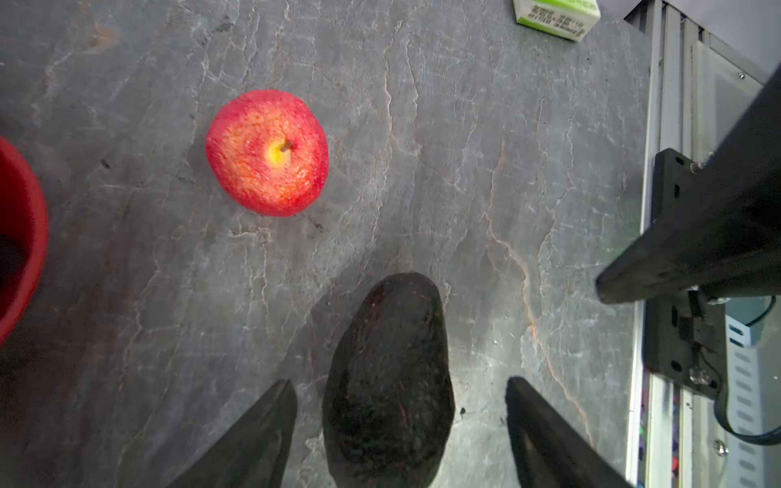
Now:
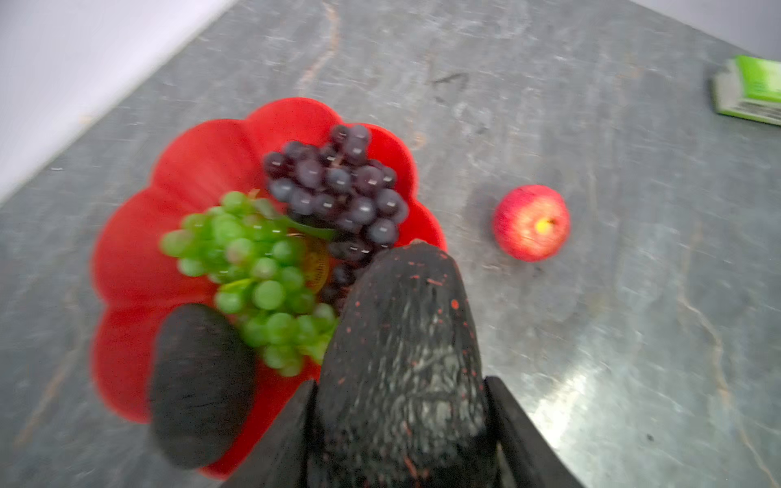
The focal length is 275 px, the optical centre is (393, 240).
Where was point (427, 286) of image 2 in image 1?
moved
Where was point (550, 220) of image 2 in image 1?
[286, 142]
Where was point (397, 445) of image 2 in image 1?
moved
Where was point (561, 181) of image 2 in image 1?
[349, 101]
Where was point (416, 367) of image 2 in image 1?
moved
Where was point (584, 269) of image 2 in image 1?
[379, 215]
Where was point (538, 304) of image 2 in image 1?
[318, 276]
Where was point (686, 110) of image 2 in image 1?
[487, 17]
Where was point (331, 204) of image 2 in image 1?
out of view
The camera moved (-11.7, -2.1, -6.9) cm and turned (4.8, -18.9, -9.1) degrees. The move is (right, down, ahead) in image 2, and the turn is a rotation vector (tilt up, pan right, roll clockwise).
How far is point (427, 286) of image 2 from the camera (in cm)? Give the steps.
In image 1: it moved, so can't triangulate
Depth by eye ≈ 8.1 cm
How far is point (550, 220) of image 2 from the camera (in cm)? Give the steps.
In image 1: (286, 142)
Lens distortion: small
Corrected for the turn = (286, 142) rotated by (-4.8, 18.9, 9.1) degrees = (396, 165)
Shift in x = 396 - 550 = -154 px
Pixels from centre = 396 - 393 = 3 px
Depth = (focal length * move right - pixels from centre * move ahead) / shift = (275 * (-11.7) - 3 * (-6.9)) / (-154) = (-3217.5 - (-20.7)) / (-154) = -3196.8 / (-154) = 20.8 cm
